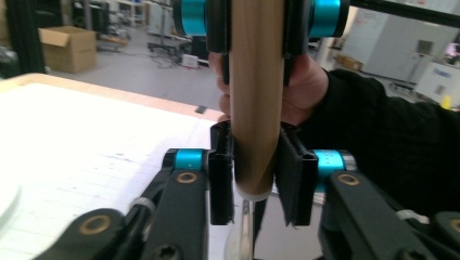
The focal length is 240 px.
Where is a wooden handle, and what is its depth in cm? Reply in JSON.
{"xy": [257, 14], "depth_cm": 7.1}
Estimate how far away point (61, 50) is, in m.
2.14
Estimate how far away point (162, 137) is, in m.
0.43
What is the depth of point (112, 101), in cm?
51.8
